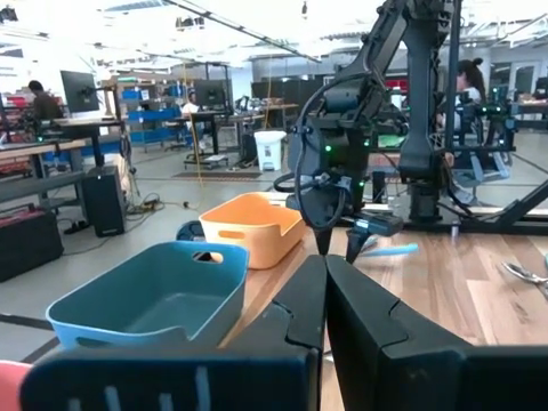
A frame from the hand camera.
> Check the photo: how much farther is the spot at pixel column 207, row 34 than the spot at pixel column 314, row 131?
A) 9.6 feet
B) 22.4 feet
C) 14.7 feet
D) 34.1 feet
C
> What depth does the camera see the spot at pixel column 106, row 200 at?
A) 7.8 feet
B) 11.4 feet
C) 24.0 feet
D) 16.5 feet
B
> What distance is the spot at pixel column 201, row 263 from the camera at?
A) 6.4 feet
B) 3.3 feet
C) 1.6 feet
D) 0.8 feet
C
